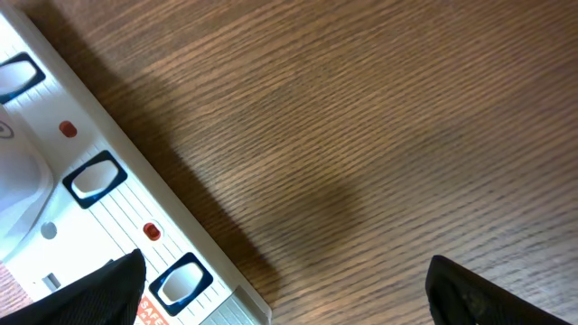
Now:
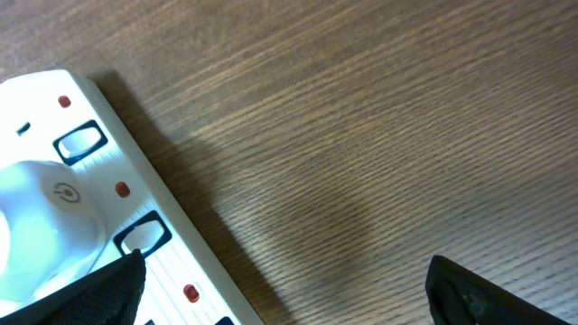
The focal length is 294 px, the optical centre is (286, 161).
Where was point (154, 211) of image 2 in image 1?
[106, 151]
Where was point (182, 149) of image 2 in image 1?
[135, 87]
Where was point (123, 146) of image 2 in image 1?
[64, 83]
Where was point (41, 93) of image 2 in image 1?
out of view
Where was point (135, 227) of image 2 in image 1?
[86, 167]
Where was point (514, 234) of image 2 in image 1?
[471, 160]
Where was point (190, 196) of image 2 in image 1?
[146, 137]
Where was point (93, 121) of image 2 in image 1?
[25, 54]
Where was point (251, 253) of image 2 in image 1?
[214, 192]
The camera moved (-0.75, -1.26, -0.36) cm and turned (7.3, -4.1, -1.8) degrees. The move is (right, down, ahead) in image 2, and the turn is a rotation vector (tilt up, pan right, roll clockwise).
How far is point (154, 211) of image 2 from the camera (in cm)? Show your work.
In image 1: (106, 151)
Lens distortion: small
With the camera's turn undone = (106, 151) rotated by (-7.3, 4.1, 1.8) degrees = (133, 183)
Parallax in y = 183 - 211 = -28 px
Pixels from centre = 183 - 161 = 22 px
Depth = (focal length × move down - pixels from centre × move ahead) / parallax = (294 × (-1.26) - 22 × (-0.36)) / (-28) = (-370.44 - (-7.92)) / (-28) = -362.52 / (-28) = 12.9 cm
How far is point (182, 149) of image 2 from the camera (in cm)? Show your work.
In image 1: (135, 87)
Lens distortion: small
With the camera's turn undone = (135, 87) rotated by (-7.3, 4.1, 1.8) degrees = (166, 123)
Parallax in y = 123 - 149 = -26 px
Pixels from centre = 123 - 161 = -38 px
Depth = (focal length × move down - pixels from centre × move ahead) / parallax = (294 × (-1.26) - (-38) × (-0.36)) / (-26) = (-370.44 - 13.68) / (-26) = -384.12 / (-26) = 14.8 cm
